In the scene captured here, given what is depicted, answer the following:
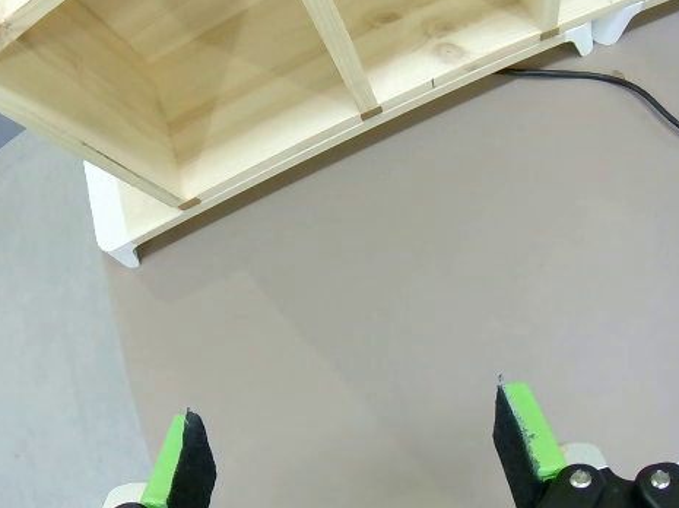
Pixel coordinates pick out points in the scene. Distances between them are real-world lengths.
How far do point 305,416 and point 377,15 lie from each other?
38.7 centimetres

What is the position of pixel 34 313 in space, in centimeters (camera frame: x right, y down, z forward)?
(-105.4, 20.5, 161.8)

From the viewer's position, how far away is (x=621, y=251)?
0.438 m

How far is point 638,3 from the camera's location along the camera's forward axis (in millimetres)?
428

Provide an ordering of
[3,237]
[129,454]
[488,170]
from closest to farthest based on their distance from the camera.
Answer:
[488,170], [129,454], [3,237]

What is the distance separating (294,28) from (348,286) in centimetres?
26.1

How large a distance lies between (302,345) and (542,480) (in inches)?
16.43

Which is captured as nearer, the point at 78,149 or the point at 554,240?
the point at 78,149

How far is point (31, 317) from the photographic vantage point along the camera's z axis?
5.302 feet

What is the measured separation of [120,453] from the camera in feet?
4.658

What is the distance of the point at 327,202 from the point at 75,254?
55.08 inches

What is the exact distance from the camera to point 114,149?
1.249 ft

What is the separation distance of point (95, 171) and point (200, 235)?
0.148 meters

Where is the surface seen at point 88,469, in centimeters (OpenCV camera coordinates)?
(-77.9, 68.1, 143.8)

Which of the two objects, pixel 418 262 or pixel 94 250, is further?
pixel 94 250

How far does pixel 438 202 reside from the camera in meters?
0.492

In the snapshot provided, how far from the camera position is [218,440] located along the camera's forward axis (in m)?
0.497

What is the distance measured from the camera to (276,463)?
478mm

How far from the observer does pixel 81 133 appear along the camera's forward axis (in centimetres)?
34.1

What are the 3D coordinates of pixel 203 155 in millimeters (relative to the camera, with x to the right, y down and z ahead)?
(-128, -94, 487)

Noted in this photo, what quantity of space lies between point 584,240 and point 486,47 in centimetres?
19.3

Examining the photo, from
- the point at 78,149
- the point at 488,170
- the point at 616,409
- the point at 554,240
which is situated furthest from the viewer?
the point at 488,170

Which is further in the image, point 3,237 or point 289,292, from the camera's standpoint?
point 3,237
